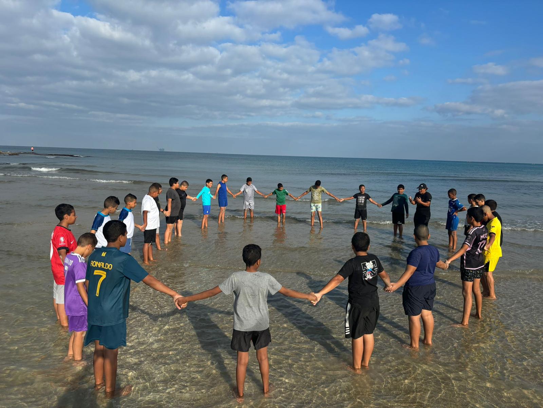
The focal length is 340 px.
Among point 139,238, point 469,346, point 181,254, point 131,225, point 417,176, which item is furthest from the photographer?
point 417,176

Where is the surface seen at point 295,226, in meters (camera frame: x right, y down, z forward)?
(1.06, 1.02, 15.12)

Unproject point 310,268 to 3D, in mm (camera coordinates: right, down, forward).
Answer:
(1075, 1764, 9328)

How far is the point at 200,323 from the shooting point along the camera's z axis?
235 inches

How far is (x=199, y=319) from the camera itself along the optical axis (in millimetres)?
6105

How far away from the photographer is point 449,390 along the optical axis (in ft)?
14.3

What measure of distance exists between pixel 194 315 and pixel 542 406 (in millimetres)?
5157

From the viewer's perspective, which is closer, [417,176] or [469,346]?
[469,346]

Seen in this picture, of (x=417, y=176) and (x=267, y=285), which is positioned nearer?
(x=267, y=285)

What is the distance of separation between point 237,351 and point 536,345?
4.95m

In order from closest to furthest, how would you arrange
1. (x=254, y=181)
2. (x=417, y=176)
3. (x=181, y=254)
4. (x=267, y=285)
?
(x=267, y=285), (x=181, y=254), (x=254, y=181), (x=417, y=176)

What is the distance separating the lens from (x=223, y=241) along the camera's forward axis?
12.1 metres

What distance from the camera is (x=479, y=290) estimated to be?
6160 mm

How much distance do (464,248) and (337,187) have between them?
32.8 m

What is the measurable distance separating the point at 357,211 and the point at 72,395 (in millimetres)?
11967

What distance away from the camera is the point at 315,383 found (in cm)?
443

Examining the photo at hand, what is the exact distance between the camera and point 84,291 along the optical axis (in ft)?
13.6

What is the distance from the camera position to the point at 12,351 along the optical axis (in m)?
4.94

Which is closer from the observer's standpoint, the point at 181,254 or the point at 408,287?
the point at 408,287

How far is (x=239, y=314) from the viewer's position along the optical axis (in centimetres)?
376

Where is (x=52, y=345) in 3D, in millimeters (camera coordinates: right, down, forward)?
(-3288, 2127, 5105)

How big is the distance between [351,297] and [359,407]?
4.12ft

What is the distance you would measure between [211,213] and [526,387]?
15.4m
